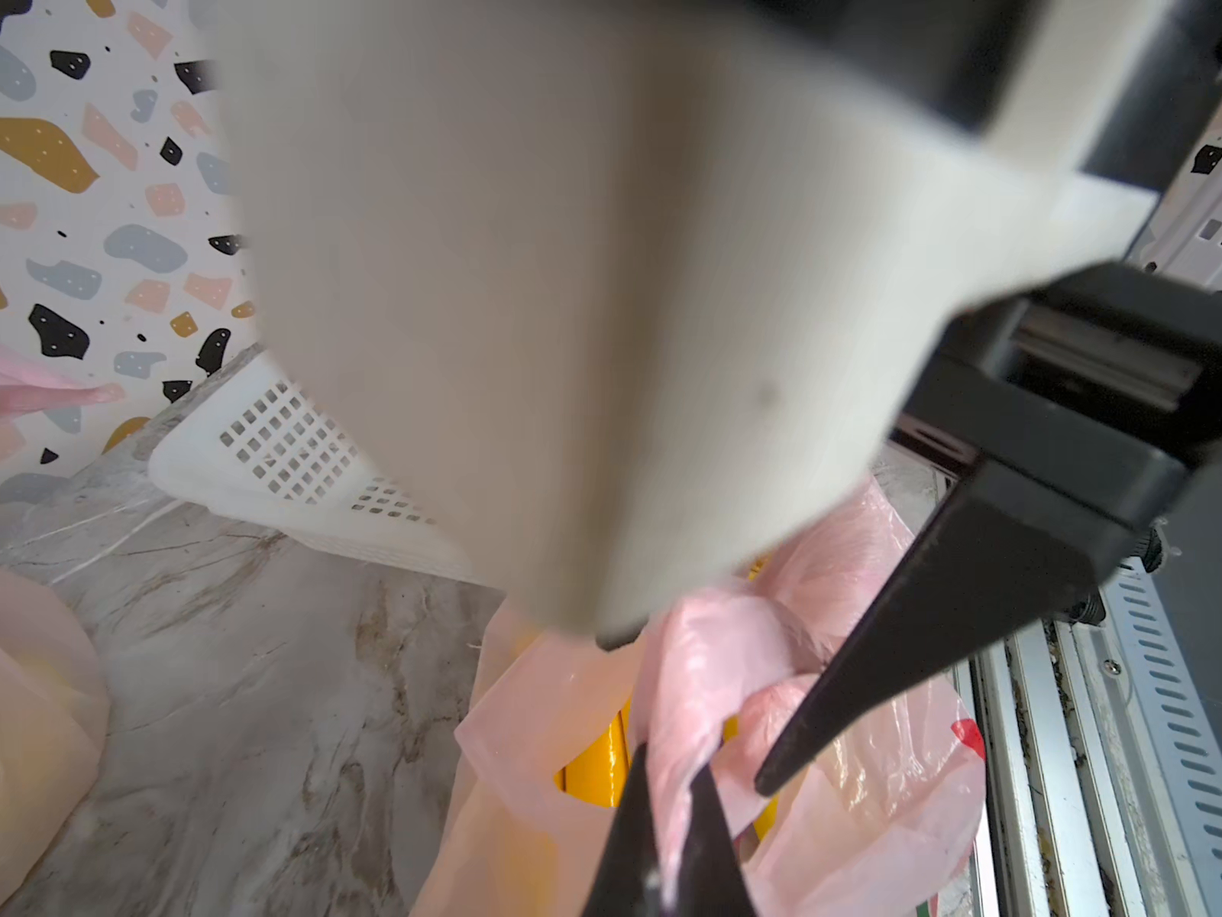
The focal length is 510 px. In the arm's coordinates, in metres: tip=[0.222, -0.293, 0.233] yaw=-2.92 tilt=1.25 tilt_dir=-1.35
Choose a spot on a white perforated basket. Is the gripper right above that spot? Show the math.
White perforated basket: at (257, 456)
Where the gripper would land: below the image
Error right in the image ≈ -0.282 m
Error up in the image ≈ 0.223 m
Image right, in the arm's axes = (cos(yaw), sin(yaw)) = (cos(-2.92), sin(-2.92)) = (-0.976, -0.220)
Image up, in the arm's axes = (-sin(yaw), cos(yaw)) = (0.220, -0.976)
Move = error right × image right + error up × image up = -0.282 × (-0.976, -0.220) + 0.223 × (0.220, -0.976) = (0.324, -0.156) m
Target = tip + move = (0.222, -0.293) + (0.324, -0.156) = (0.546, -0.449) m
Distance to move = √(0.324² + (-0.156)²) = 0.360 m
Lined up (within 0.02 m)? 0.360 ≥ 0.02, so no
